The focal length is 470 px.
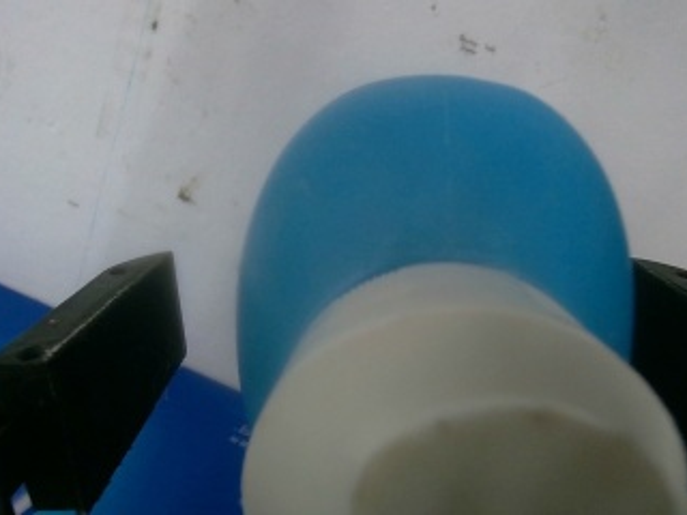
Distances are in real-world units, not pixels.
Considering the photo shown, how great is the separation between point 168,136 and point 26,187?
0.079 meters

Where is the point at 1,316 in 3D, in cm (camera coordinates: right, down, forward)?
(-16.0, 2.8, 21.8)

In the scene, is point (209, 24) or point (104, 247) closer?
point (209, 24)

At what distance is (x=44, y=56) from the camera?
8.38 inches

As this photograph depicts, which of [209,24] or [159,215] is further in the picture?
[159,215]

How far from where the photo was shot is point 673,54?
190 mm

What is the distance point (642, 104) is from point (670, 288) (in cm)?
15.0

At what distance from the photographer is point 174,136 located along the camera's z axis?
0.216m

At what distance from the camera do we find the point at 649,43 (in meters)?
0.190

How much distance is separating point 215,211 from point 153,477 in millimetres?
116

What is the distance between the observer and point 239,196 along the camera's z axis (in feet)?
0.723

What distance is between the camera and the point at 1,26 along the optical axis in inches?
8.32

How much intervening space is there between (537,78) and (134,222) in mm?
197

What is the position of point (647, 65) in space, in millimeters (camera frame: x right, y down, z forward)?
(126, -80, 192)

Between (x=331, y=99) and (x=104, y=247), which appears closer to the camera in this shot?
(x=331, y=99)

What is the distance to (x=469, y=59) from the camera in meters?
0.197

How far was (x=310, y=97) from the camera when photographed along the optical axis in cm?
20.7

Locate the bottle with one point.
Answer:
[439, 215]
